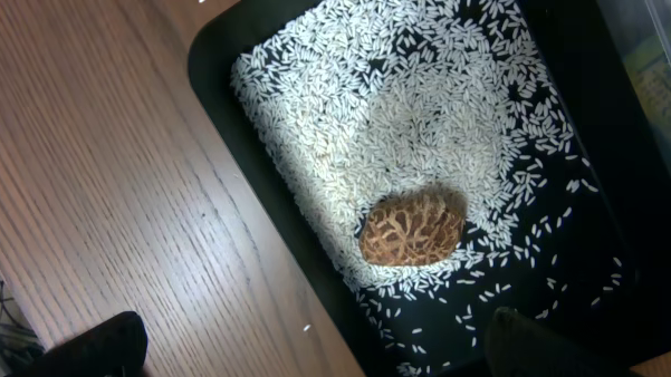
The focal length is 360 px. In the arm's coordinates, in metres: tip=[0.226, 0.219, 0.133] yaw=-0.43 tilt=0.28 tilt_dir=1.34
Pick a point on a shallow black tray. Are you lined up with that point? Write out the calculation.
Shallow black tray: pixel (624, 330)
Spot straight below the gripper: (327, 215)
Offset right in the image: about 0.186 m
Offset up in the image: about -0.065 m
Image right, in the arm's axes = (cos(yaw), sin(yaw)) = (cos(-0.43), sin(-0.43)) = (0.909, -0.417)
Image up, in the arm's axes = (-sin(yaw), cos(yaw)) = (0.417, 0.909)
Move = offset right * image right + offset up * image up = 0.186 * (0.909, -0.417) + (-0.065) * (0.417, 0.909) = (0.142, -0.137) m
Target = tip + move = (0.226, 0.219) + (0.142, -0.137) = (0.368, 0.082) m
Distance to move = sqrt(0.142^2 + (-0.137)^2) = 0.197 m
Lined up (within 0.02 m)? 0.197 >= 0.02, so no
